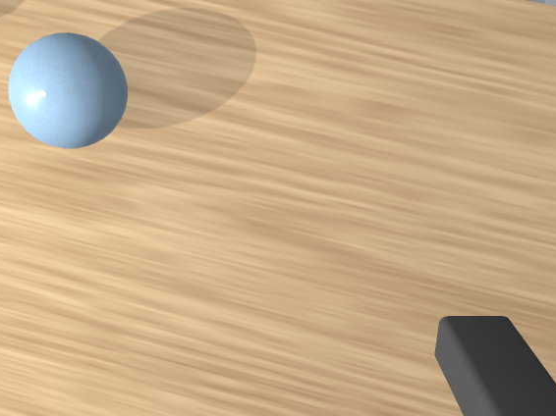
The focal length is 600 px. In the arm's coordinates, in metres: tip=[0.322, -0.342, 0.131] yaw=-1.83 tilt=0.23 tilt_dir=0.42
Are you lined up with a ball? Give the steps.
Ball: at (68, 90)
Spot straight below the gripper: (271, 170)
Gap right in the image ≈ -0.066 m
Gap up in the image ≈ 0.033 m
Image right, in the arm's axes = (cos(yaw), sin(yaw)) = (cos(-1.83), sin(-1.83)) = (-0.256, -0.967)
Image up, in the arm's axes = (-sin(yaw), cos(yaw)) = (0.967, -0.256)
Move = gap right * image right + gap up * image up = -0.066 * (-0.256, -0.967) + 0.033 * (0.967, -0.256) = (0.049, 0.055) m
Target = tip + move = (0.322, -0.342) + (0.049, 0.055) = (0.371, -0.287) m
Length of the move = sqrt(0.049^2 + 0.055^2) = 0.074 m
Lined up (within 0.02 m)? 0.074 >= 0.02, so no
